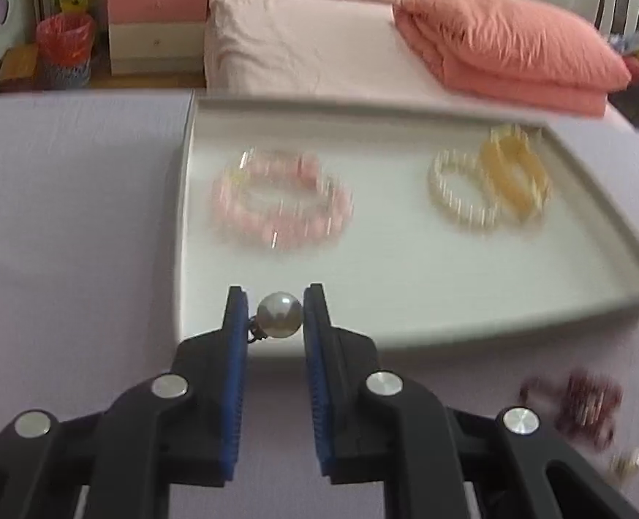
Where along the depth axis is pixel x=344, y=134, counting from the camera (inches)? 13.6 in
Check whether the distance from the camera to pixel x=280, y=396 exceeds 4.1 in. yes
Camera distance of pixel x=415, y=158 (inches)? 13.8 in
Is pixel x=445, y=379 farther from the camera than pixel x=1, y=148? no
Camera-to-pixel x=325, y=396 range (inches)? 3.0 in
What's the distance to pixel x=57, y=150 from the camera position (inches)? 11.3 in
